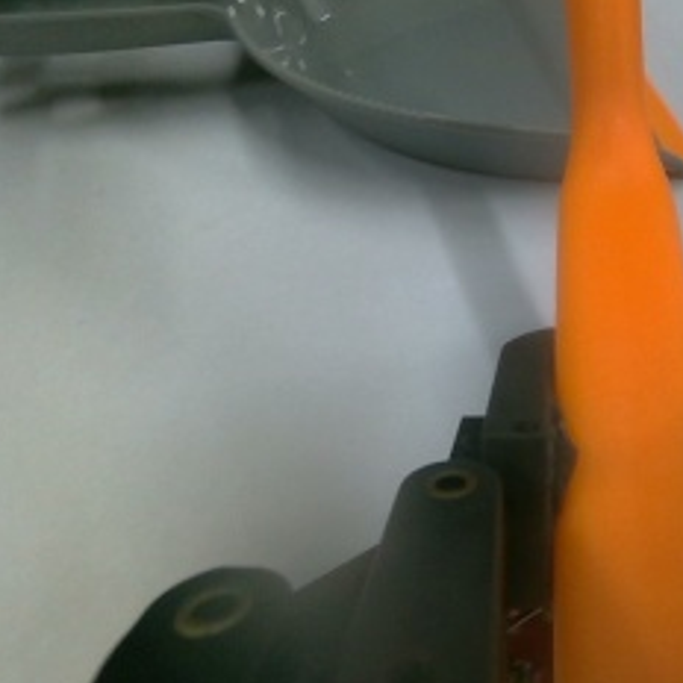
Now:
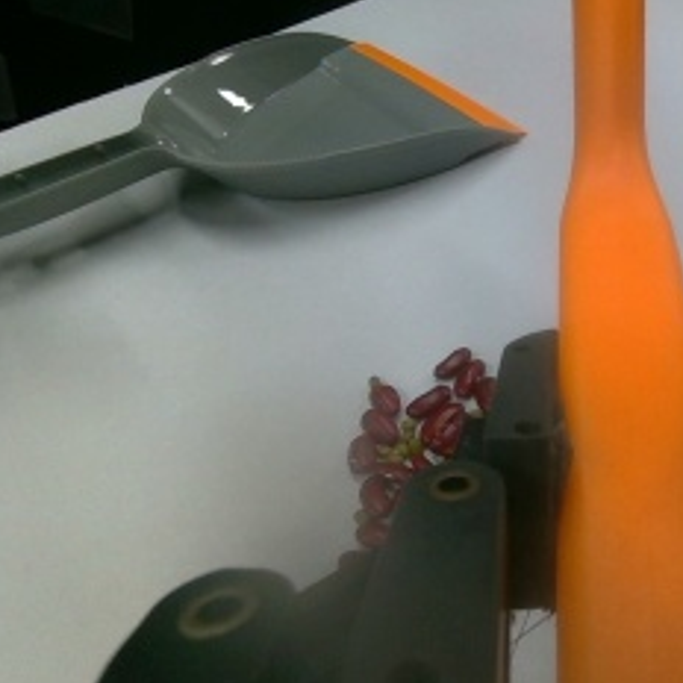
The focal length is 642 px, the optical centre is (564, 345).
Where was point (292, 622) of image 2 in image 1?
on the gripper
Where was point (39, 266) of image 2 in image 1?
[43, 104]
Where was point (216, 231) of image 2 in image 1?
[264, 146]
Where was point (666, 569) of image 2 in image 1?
moved
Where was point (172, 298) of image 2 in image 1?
[164, 226]
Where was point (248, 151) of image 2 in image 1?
[353, 47]
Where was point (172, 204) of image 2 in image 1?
[233, 83]
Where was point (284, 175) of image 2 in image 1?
[364, 116]
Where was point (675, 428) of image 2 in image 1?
moved
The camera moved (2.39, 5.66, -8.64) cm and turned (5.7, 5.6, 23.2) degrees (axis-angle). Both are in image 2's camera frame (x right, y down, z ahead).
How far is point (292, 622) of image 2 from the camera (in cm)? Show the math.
Same point in image 1: it moves with the camera, so can't triangulate
Estimated depth ≈ 6.0 cm
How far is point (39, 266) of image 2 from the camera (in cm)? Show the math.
Same point in image 1: (43, 104)
Lens distortion: small
With the camera's turn undone = (43, 104) rotated by (-5.7, -5.6, -23.2) degrees = (-106, 406)
Disparity in x = -106 − 39 = -145 px
Pixels from centre = -106 − 564 = -670 px
Depth = (focal length × move right − pixels from centre × move ahead) / disparity = (642 × 2.39 − (-670) × (-8.64)) / (-145) = (1534.38 − 5788.8) / (-145) = -4254.42 / (-145) = 29.3 cm
